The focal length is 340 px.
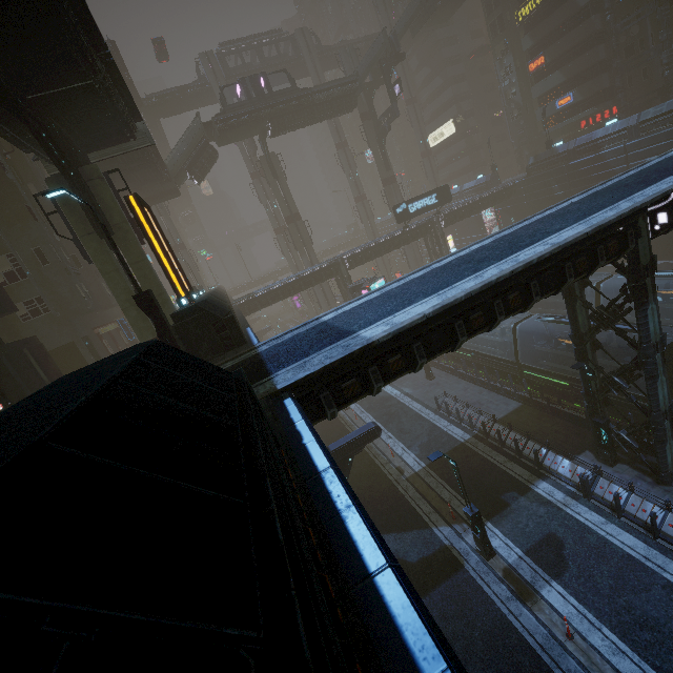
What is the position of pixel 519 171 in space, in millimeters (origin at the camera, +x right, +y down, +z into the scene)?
(31100, -27892, 57031)

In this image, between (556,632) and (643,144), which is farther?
(643,144)

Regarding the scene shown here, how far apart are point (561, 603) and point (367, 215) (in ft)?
189

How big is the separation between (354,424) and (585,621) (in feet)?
59.3

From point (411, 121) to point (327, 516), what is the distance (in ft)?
234

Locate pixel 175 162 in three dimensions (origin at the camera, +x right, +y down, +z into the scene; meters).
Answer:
(-17.27, -18.62, 36.00)

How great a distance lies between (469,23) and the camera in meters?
60.0

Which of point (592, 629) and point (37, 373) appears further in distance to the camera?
point (37, 373)

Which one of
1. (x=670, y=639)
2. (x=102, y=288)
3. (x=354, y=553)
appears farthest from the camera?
(x=102, y=288)

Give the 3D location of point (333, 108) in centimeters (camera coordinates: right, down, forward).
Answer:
(-32, -2772, 4097)

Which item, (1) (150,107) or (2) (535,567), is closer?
(2) (535,567)

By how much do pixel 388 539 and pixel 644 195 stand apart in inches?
671

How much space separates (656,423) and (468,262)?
10.5 m

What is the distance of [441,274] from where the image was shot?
1038 centimetres

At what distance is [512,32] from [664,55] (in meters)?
21.4

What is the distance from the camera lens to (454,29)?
2334 inches

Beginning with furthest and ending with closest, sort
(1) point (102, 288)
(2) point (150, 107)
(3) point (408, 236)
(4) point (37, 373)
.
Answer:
(2) point (150, 107)
(3) point (408, 236)
(1) point (102, 288)
(4) point (37, 373)

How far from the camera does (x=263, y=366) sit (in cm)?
857

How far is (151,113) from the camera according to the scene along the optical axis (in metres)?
50.9

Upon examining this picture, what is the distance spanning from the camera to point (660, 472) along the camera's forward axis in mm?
13914

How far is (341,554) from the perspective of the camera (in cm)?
288

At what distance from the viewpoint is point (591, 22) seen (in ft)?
125

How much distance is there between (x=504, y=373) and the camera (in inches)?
986
